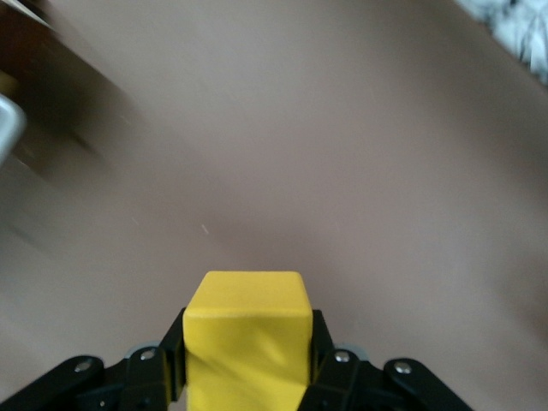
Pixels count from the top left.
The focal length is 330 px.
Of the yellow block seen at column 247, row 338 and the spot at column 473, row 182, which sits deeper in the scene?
the spot at column 473, row 182
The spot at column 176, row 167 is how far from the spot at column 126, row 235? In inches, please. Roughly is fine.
~5 in
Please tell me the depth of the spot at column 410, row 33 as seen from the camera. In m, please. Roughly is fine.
~0.44 m
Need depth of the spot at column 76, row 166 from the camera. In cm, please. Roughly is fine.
~47 cm
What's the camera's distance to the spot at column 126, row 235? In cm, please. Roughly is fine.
~49 cm
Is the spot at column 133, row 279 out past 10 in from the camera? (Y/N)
Y
